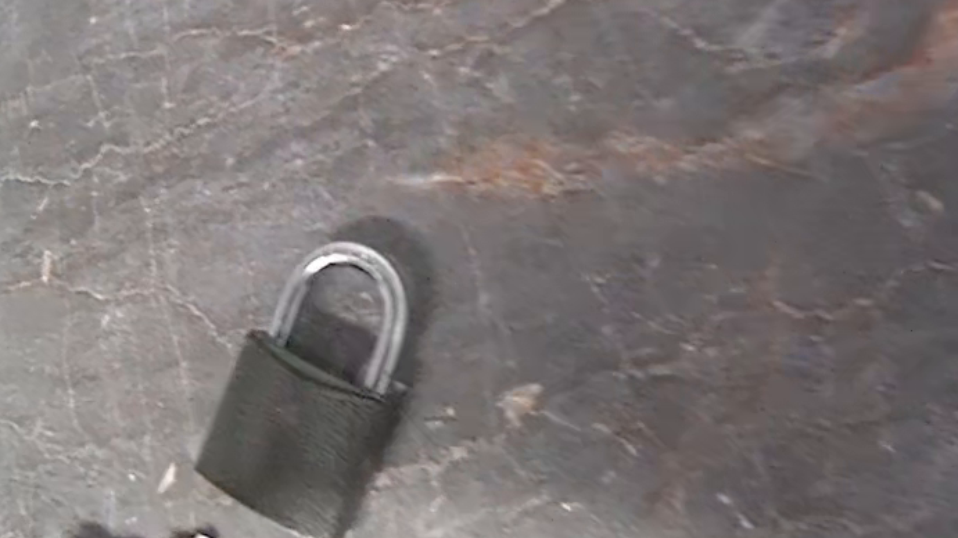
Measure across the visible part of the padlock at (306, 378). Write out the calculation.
Physical size ≈ 3.3 cm
Edge pixels: (240, 351), (398, 415)
Apparent size = √((398 - 240)² + (415 - 351)²) = 170 px
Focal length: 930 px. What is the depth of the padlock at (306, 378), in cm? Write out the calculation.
Depth = focal length · physical size / apparent size = 930 · 3.3 / 170 = 18.1 cm
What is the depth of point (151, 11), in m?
0.203
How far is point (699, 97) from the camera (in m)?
0.164
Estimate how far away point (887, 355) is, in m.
0.152
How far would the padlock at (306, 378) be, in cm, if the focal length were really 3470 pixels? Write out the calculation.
Depth = focal length · physical size / apparent size = 3470 · 3.3 / 170 = 67.4 cm
